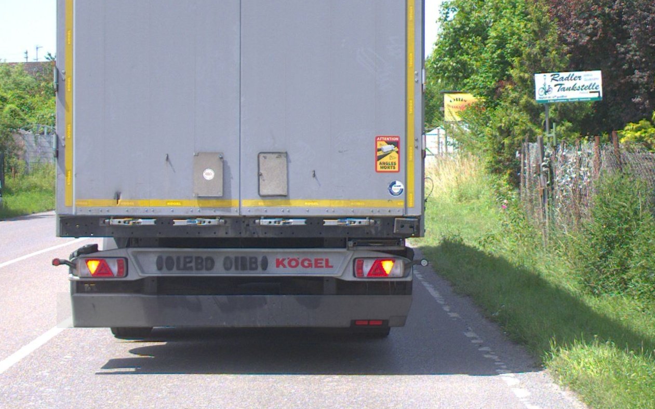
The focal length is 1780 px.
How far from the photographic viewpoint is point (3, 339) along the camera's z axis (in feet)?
49.3

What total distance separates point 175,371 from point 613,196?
803cm

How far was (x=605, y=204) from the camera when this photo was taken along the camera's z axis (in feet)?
71.9

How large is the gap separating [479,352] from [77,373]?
11.2ft

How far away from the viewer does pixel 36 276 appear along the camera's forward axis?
23.0 meters

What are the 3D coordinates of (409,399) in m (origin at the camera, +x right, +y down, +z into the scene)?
(0.53, 1.25, 11.43)

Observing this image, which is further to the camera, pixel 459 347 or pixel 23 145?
pixel 23 145

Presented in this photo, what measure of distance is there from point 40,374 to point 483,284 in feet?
28.3

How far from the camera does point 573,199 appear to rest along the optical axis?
2534cm

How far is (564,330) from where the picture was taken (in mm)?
14298

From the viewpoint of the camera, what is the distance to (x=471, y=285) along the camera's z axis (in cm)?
2072

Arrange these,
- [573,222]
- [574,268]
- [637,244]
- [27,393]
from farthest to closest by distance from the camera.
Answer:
[573,222]
[574,268]
[637,244]
[27,393]

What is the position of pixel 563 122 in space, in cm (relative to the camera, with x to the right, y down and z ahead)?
(429, -147, 3235)

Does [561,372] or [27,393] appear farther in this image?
[561,372]

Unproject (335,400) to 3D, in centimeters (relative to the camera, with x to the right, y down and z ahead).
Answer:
(6, 128, 1168)

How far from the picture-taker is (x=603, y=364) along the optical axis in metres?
11.6

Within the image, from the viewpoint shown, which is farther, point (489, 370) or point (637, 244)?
point (637, 244)

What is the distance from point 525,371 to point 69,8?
4174 mm

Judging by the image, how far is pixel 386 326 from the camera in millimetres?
12288

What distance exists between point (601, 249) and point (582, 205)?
500 centimetres

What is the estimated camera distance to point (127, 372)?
12.5 m

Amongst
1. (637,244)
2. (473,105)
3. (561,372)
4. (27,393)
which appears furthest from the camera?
(473,105)

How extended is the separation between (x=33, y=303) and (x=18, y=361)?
5530mm
